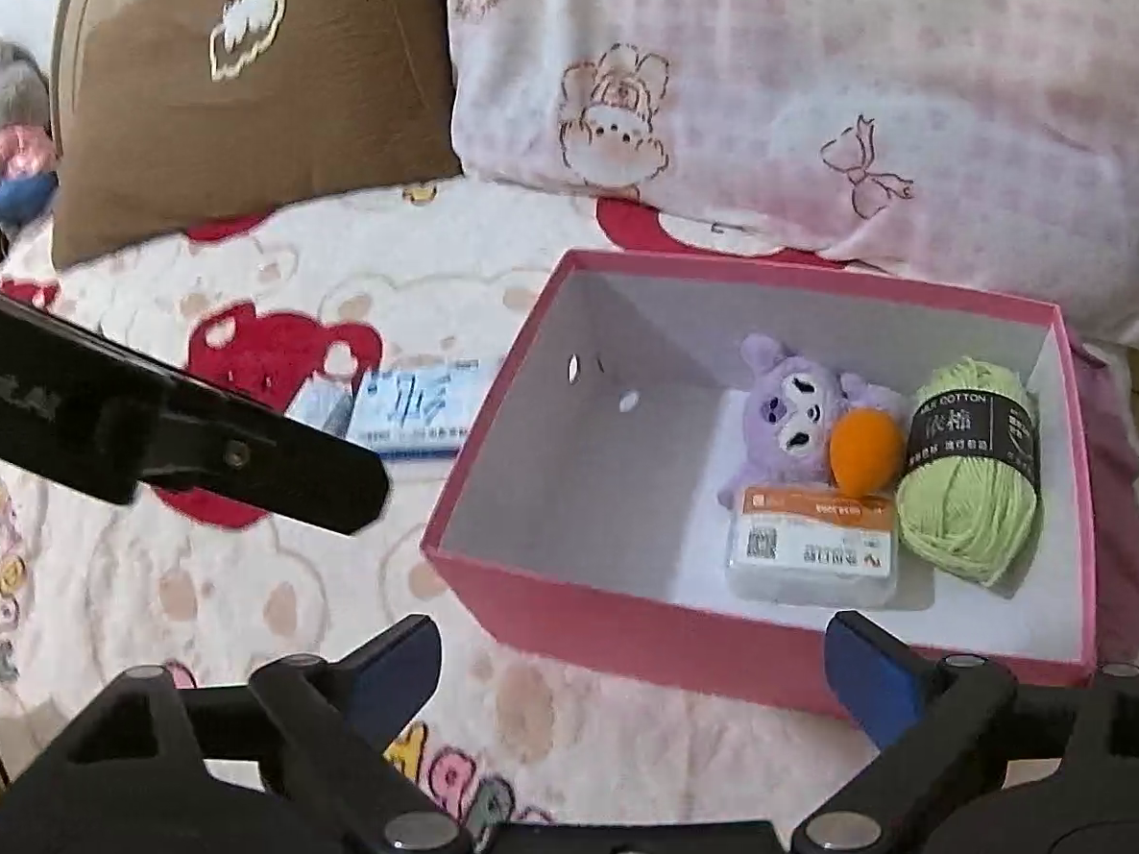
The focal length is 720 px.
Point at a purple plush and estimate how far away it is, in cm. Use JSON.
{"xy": [789, 399], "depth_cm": 39.6}
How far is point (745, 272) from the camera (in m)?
0.380
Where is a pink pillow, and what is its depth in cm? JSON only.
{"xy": [828, 38], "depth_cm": 42.5}
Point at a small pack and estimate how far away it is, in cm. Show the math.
Position in the image: (813, 557)
Edges: (728, 542), (897, 549)
Span in the image = √((897 − 728)² + (549 − 542)²) = 169 px
True span ≈ 8.8 cm
Depth = focal length × true span ÷ span in the image = 720 × 8.8 ÷ 169 = 37.5 cm
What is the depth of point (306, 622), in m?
0.403
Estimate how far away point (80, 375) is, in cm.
8.6
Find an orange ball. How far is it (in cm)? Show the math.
Position in the image: (866, 451)
Edges: (827, 447), (900, 459)
Span in the image = √((900 − 827)² + (459 − 447)²) = 74 px
True span ≈ 3.9 cm
Depth = focal length × true span ÷ span in the image = 720 × 3.9 ÷ 74 = 37.9 cm
